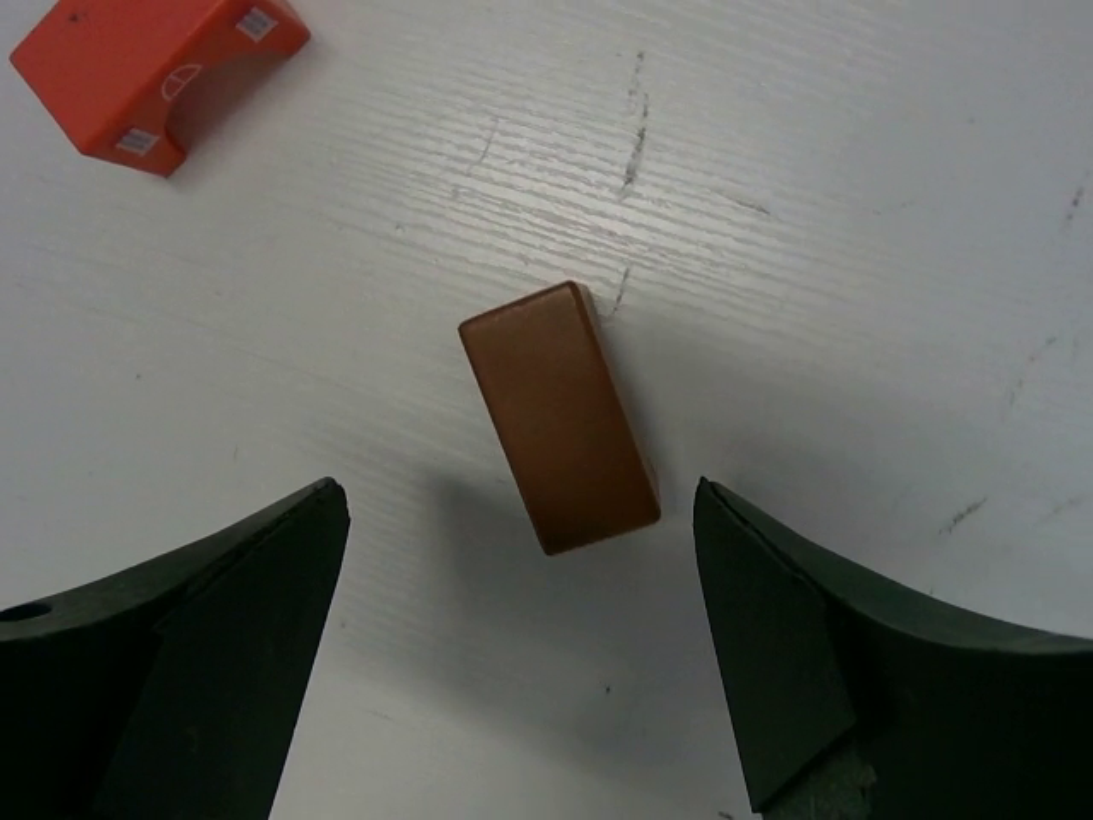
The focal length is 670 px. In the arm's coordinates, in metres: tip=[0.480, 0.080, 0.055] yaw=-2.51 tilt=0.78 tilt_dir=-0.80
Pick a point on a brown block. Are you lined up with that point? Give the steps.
Brown block: at (586, 482)
Where the gripper would land if lowered straight down: (524, 487)
Offset right in the image: about 0.015 m
Offset up in the image: about 0.002 m
Image right, in the arm's axes = (cos(yaw), sin(yaw)) = (cos(-2.51), sin(-2.51)) = (-0.807, -0.590)
Image up, in the arm's axes = (-sin(yaw), cos(yaw)) = (0.590, -0.807)
Move = offset right * image right + offset up * image up = 0.015 * (-0.807, -0.590) + 0.002 * (0.590, -0.807) = (-0.011, -0.010) m
Goal = tip + move = (0.480, 0.080) + (-0.011, -0.010) = (0.469, 0.070) m
Length of the move = sqrt((-0.011)^2 + (-0.010)^2) = 0.015 m
Lined up (within 0.02 m)? 0.015 < 0.02, so yes
